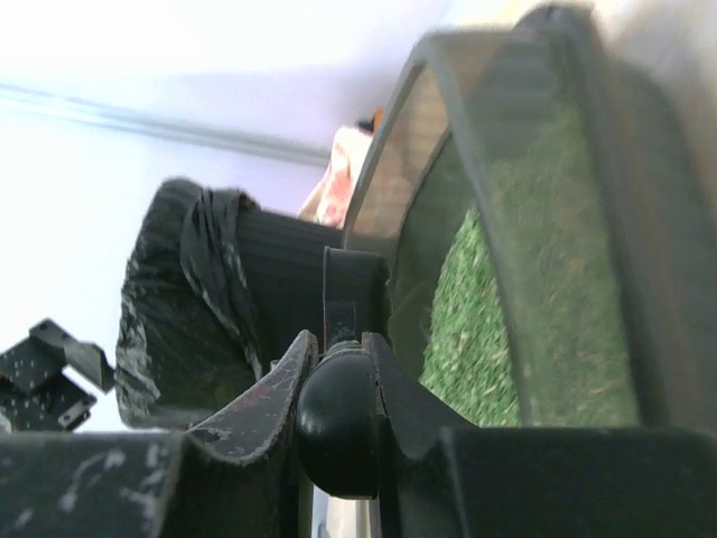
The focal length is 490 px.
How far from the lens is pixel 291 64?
74.8 cm

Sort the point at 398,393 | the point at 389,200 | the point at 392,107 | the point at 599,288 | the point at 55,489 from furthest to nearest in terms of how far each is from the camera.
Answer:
the point at 389,200 → the point at 392,107 → the point at 599,288 → the point at 398,393 → the point at 55,489

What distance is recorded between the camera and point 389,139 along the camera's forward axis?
283mm

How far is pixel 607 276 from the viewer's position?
0.469 feet

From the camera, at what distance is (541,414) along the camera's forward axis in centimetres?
13.4

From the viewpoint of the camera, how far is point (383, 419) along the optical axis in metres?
0.082

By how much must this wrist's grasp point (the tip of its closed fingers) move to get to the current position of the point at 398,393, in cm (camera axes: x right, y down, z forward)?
(1.2, 0.3, -5.5)

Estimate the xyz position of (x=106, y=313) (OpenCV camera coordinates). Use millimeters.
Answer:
(-474, 83, 908)

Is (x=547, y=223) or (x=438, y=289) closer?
(x=547, y=223)

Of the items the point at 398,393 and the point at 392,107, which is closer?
the point at 398,393

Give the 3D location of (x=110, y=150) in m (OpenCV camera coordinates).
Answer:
(-0.493, -0.235, 0.958)

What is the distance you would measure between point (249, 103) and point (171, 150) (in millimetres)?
218

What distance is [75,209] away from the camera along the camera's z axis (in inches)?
36.45

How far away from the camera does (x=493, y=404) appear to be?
11.46 inches

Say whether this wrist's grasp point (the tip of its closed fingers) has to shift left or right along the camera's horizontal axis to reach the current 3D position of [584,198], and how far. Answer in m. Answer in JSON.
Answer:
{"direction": "right", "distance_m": 0.076}

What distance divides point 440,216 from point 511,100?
199 mm

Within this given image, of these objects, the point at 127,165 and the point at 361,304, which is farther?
the point at 127,165

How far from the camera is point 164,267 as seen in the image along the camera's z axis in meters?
0.367

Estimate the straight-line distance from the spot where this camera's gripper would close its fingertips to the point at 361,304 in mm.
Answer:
39

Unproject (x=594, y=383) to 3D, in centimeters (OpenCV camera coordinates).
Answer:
(6.4, 3.1, 13.1)

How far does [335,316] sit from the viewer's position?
0.182 m

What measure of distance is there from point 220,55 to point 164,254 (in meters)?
0.500

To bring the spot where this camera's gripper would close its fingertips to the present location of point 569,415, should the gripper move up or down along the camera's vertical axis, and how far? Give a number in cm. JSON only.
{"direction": "down", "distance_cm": 1.8}

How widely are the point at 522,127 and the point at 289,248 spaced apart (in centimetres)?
27.7

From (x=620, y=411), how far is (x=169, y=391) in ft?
1.076

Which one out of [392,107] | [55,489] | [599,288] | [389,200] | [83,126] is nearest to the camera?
[55,489]

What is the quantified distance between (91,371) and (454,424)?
44.5cm
